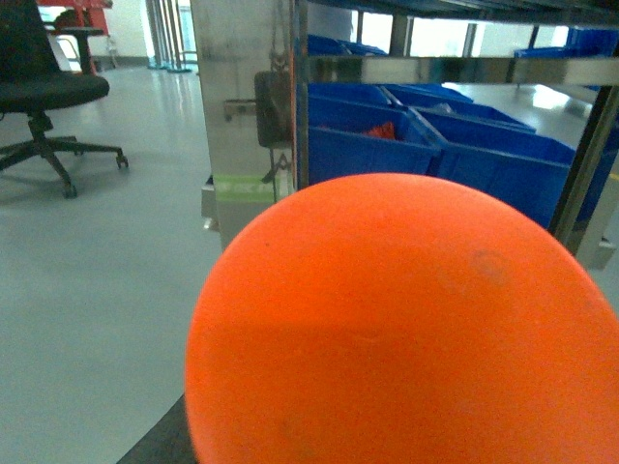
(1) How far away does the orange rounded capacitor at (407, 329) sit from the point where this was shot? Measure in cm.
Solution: 6.3 cm.
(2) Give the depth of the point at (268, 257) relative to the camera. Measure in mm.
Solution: 73 mm.
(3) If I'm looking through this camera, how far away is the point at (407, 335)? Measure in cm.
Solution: 6.2 cm.
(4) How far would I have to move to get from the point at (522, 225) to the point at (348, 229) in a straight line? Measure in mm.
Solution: 36 mm.
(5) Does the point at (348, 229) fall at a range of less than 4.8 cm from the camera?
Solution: Nope.
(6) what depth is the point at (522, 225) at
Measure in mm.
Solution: 78 mm.
